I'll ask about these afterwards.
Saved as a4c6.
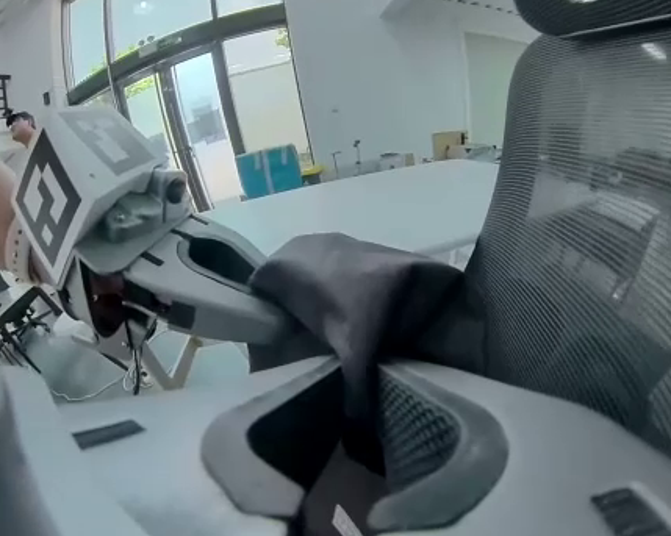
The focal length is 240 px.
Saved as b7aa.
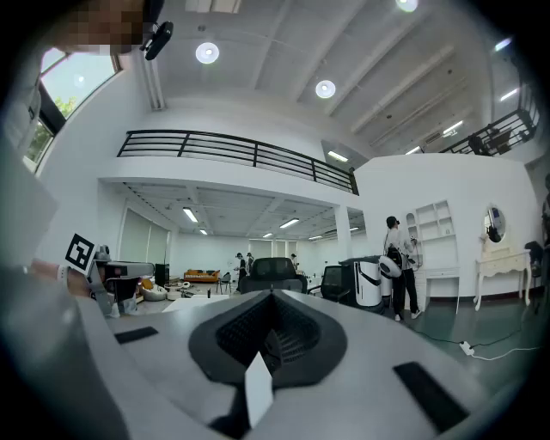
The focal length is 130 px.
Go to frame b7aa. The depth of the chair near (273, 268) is 3.2 feet.
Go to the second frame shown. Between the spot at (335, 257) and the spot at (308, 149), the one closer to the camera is the spot at (308, 149).
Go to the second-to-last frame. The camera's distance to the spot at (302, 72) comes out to 7.5 feet.
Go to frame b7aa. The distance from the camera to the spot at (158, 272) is 10.9 feet.
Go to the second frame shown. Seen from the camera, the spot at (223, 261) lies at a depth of 20.1 feet.
